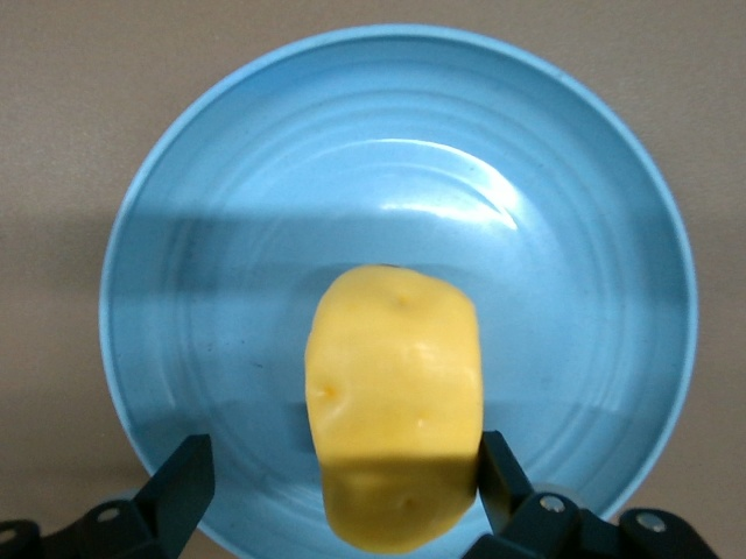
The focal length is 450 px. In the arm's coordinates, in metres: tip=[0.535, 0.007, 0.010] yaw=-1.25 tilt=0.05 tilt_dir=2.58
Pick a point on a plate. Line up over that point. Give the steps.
Plate: at (438, 151)
Spot straight below the gripper: (345, 445)
Gap right in the image ≈ 0.033 m
Gap up in the image ≈ 0.104 m
Image right, in the arm's axes = (cos(yaw), sin(yaw)) = (cos(-1.25), sin(-1.25)) = (0.315, -0.949)
Image up, in the arm's axes = (-sin(yaw), cos(yaw)) = (0.949, 0.315)
Move = gap right · image right + gap up · image up = 0.033 · (0.315, -0.949) + 0.104 · (0.949, 0.315) = (0.109, 0.001) m
Target = tip + move = (0.535, 0.007) + (0.109, 0.001) = (0.644, 0.008) m
Distance to move = √(0.109² + 0.001²) = 0.109 m
Already lined up (within 0.02 m)? 0.109 ≥ 0.02, so no
